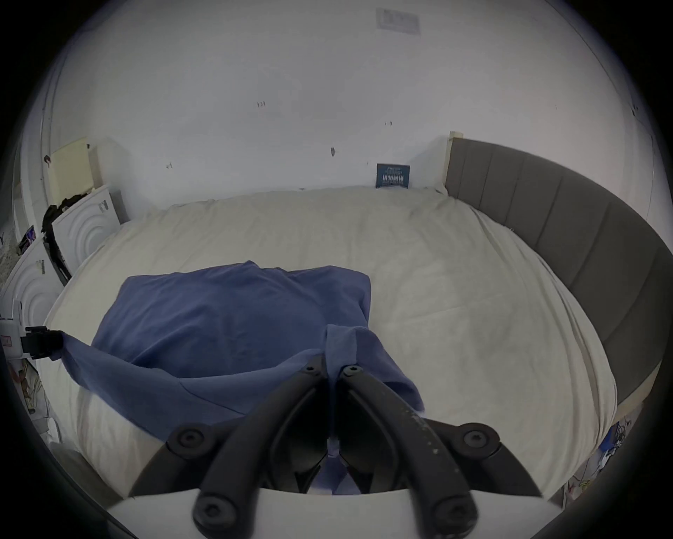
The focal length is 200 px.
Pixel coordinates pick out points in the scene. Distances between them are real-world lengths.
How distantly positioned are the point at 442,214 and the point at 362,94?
67.9 cm

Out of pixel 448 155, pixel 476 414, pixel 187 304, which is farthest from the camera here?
pixel 448 155

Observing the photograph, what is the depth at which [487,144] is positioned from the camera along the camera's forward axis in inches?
19.82

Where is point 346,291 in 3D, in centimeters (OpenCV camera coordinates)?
(1.5, 3.3, 30.5)

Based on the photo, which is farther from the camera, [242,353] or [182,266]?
[182,266]

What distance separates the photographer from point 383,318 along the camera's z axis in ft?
0.973

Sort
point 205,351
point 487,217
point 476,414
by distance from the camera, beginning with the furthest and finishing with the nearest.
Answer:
point 487,217 > point 205,351 > point 476,414

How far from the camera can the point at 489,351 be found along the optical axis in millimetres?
230

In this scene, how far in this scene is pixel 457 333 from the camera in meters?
0.264

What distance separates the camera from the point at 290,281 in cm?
34.1

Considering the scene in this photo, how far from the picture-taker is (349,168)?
0.917 m

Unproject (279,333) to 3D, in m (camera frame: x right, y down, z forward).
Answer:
(-0.082, 0.090, 0.265)

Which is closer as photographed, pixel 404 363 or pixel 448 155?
pixel 404 363

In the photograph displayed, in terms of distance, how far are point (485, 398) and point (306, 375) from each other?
26.5cm

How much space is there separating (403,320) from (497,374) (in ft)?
0.572

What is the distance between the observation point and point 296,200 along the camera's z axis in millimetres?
756

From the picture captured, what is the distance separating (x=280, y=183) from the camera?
3.106 feet

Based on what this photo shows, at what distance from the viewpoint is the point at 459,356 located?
23.5 centimetres

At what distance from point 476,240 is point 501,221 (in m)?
0.178

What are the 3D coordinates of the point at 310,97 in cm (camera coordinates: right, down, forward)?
(-12.3, -80.4, 69.2)

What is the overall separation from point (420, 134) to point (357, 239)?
78.6cm

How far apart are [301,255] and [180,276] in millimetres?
298

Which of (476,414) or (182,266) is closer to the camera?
(476,414)
